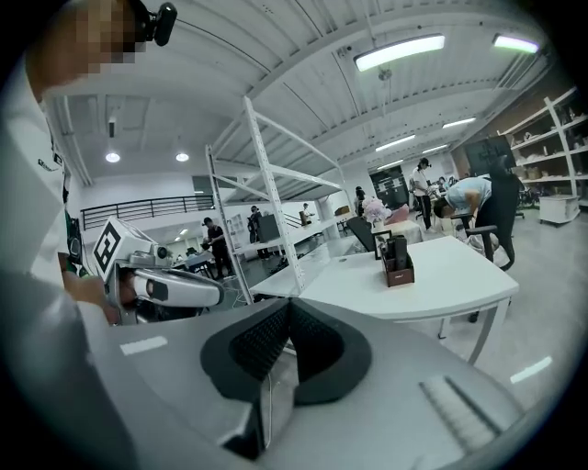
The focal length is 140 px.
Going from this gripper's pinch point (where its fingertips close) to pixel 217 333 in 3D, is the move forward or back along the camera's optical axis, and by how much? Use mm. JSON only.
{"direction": "back", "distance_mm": 58}

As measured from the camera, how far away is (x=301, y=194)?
1719 millimetres

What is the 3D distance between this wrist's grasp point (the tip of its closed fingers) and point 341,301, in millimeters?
466

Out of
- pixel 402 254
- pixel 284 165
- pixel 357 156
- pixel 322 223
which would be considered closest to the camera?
pixel 402 254

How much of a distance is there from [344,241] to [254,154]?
1.658 meters

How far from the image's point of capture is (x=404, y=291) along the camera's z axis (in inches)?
14.80

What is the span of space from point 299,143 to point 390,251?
1283 millimetres

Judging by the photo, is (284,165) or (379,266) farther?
(284,165)

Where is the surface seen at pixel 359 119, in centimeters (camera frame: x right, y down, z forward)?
(141.8, -230.9, 227.4)

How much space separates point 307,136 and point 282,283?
310.4 centimetres

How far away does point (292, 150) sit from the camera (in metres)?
1.377

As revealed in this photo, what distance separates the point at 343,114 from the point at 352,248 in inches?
102.18

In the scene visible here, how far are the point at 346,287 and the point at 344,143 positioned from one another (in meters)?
4.128

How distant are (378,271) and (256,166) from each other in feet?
5.104

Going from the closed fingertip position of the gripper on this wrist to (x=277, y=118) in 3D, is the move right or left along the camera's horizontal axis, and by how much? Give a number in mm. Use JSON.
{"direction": "left", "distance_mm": 245}

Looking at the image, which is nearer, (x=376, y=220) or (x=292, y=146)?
(x=376, y=220)

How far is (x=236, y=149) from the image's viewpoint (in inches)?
42.10

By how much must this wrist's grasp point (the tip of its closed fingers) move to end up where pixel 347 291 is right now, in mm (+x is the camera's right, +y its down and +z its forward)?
(238, 200, 417)

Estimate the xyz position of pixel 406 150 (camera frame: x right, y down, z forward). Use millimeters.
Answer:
(4394, -3076, 3974)

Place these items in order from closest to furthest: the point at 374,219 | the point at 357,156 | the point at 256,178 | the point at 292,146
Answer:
the point at 374,219, the point at 256,178, the point at 292,146, the point at 357,156

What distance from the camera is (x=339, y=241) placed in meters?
2.106

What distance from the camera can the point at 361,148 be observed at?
3.884 m

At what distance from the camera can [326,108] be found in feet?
6.508

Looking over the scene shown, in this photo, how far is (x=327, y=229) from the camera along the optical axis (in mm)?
2651

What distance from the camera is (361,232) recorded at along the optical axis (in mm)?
1317

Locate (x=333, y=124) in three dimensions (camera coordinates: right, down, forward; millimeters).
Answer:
(909, -2281, 2497)

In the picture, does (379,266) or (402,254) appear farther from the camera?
(379,266)
